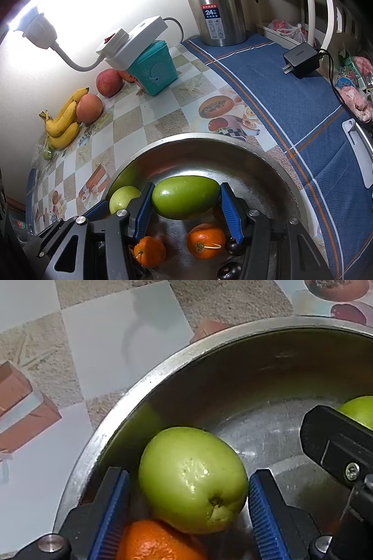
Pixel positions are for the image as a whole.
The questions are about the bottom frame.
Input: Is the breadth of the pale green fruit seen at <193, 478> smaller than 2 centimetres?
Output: No.
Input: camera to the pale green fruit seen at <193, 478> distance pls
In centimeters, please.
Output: 10.3 centimetres.
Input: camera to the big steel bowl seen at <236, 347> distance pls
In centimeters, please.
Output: 15.6 centimetres.
